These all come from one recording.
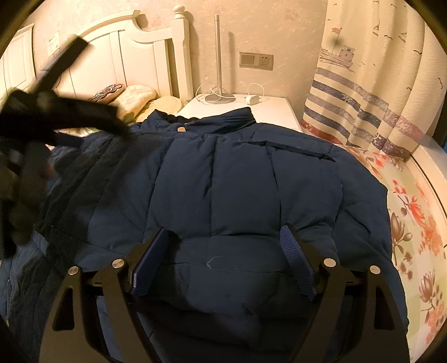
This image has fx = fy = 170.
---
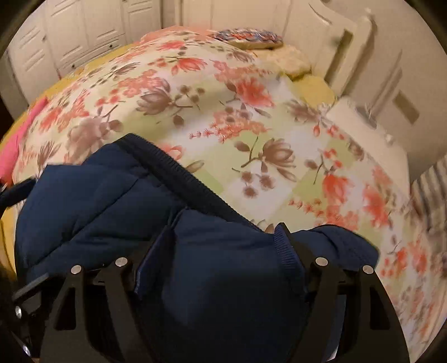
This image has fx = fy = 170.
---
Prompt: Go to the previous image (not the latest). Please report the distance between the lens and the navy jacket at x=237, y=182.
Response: Estimated at 13.0 centimetres.

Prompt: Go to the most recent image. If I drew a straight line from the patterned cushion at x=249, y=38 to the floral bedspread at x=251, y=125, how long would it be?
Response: Best guess: 64.2 centimetres.

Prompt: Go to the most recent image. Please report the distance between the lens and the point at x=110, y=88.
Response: The point at x=110, y=88 sits about 19.3 centimetres away.

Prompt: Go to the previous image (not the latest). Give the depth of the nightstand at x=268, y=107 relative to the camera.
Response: 69.4 centimetres.

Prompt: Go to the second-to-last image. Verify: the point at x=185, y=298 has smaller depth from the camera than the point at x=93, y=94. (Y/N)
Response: Y.

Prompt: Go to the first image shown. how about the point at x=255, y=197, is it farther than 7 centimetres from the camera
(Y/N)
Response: Y.

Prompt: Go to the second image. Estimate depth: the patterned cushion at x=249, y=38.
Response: 54.3 centimetres from the camera.

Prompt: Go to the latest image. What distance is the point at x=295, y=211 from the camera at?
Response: Looks like 17.5 centimetres.

